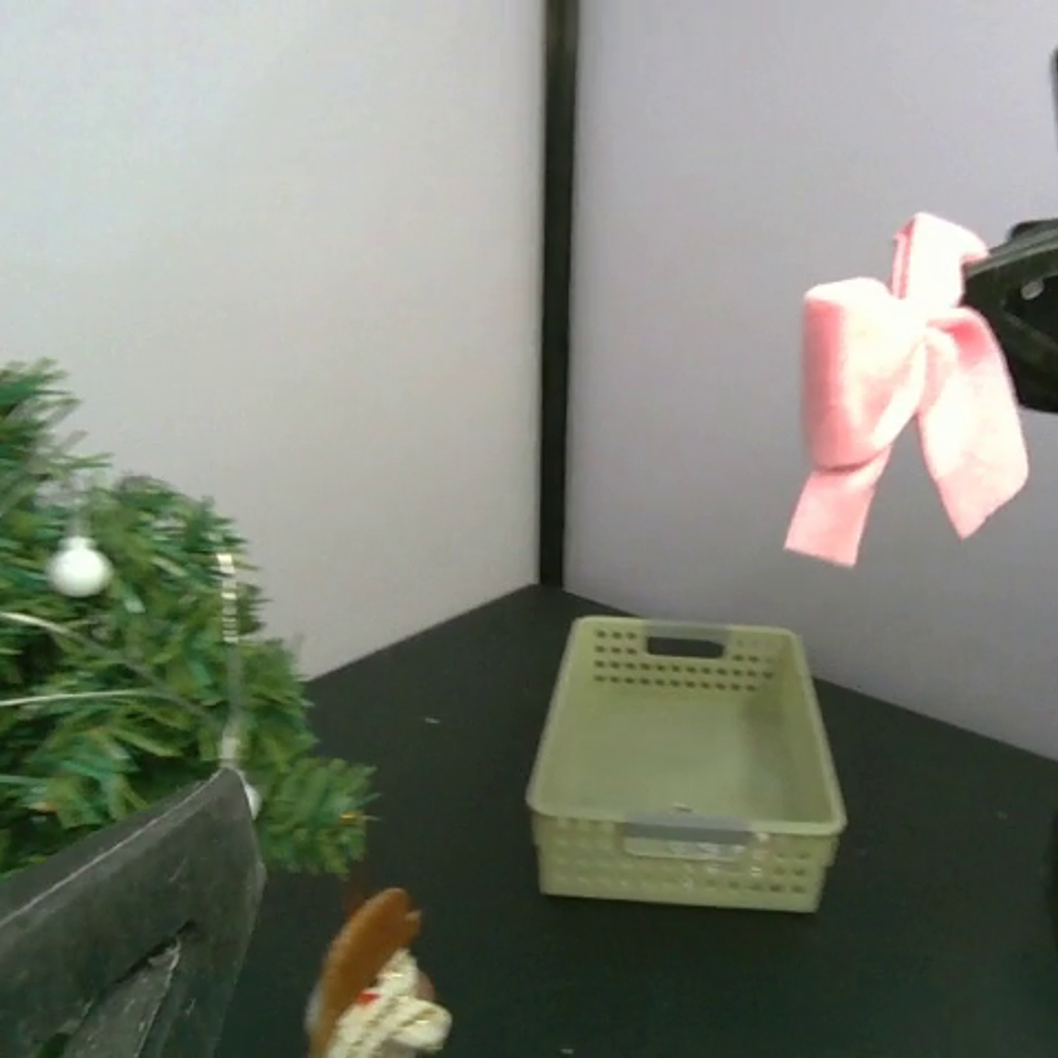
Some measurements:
| the white bead at pixel (80, 571) width across | 0.7in |
| deeper of the white bead at pixel (80, 571) and the pink felt bow | the white bead |
